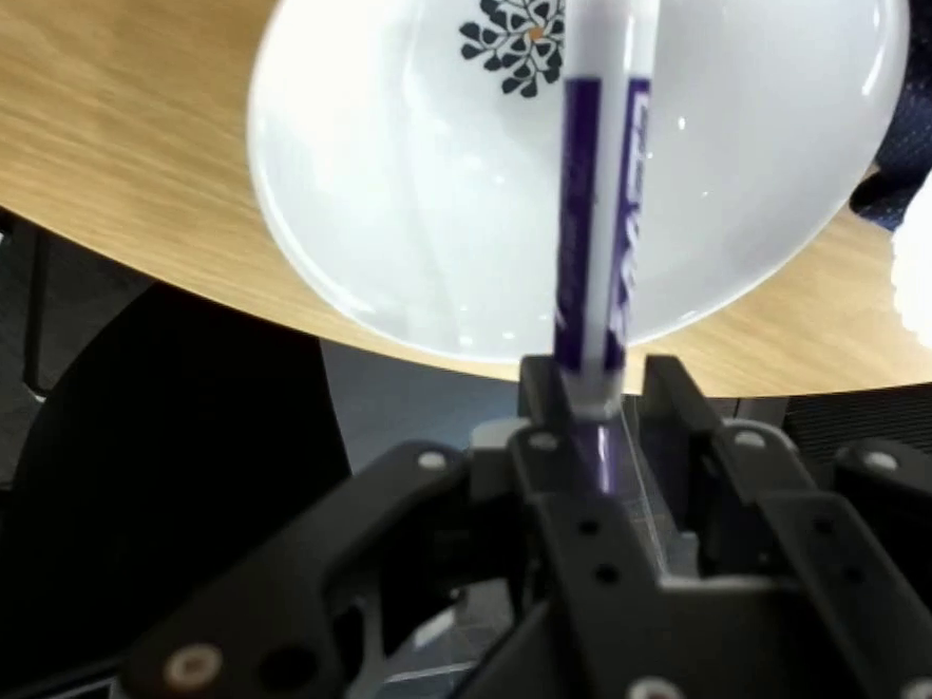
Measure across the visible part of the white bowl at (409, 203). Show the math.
Actual size ≈ 14.4 cm
Edge pixels: (247, 152), (875, 152)
Apparent size = 875 − 247 = 628 px
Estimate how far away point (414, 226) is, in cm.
21.6
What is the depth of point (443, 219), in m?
0.226
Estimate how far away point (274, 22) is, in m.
0.142
